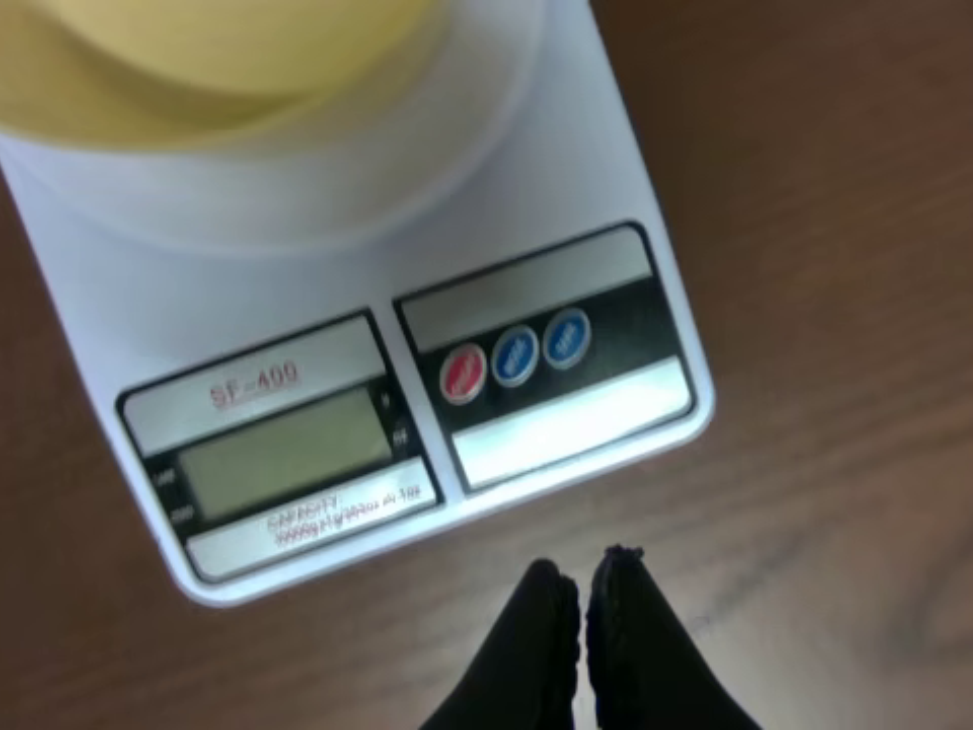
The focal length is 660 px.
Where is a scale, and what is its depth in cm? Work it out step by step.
Position in the image: (365, 386)
Opposite edges: (84, 380), (649, 185)
Apparent span = √((649 - 84)² + (380 - 185)²) = 598 px
Real span ≈ 14.9 cm
Distance from the camera = focal length × real span / apparent span = 660 × 14.9 / 598 = 16.4 cm
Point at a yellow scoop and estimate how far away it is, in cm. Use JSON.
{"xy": [27, 80], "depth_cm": 11.3}
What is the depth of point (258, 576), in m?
0.17
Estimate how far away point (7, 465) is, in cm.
17.9
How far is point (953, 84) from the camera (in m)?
0.20
